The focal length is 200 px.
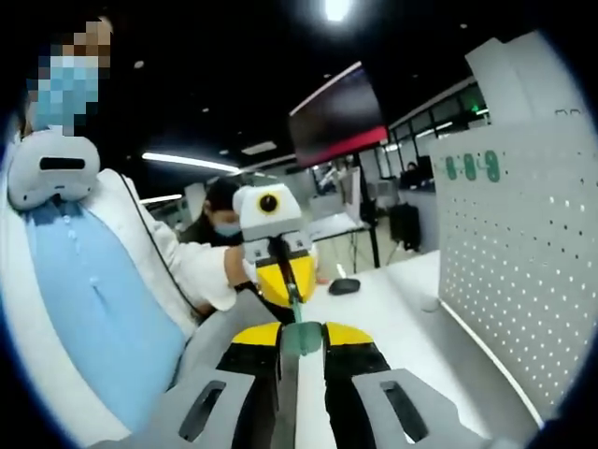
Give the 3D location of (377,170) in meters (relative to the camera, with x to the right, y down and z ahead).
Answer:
(1.911, -1.542, 4.663)

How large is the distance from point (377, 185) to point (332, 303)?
4.640 m

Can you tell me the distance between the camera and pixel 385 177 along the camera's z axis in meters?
4.674

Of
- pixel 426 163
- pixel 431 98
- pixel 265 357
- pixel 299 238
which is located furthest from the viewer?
pixel 431 98

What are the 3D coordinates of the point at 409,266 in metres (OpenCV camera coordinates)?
(0.362, 0.119, 0.592)

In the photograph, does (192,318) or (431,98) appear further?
(431,98)

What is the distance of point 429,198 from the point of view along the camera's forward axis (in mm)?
1938

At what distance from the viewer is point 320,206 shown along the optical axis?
427.8 cm

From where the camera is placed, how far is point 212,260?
314 mm

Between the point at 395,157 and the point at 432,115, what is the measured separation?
62.41 inches

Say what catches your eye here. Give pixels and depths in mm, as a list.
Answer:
- white counter [392,318]: 394 mm

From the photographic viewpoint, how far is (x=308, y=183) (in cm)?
509.5

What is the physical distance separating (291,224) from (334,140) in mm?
668

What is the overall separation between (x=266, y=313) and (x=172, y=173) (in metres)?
5.141

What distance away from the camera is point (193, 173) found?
180.57 inches

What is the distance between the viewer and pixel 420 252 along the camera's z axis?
88.22 inches

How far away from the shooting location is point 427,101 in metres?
2.987

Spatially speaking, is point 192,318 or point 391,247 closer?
point 192,318
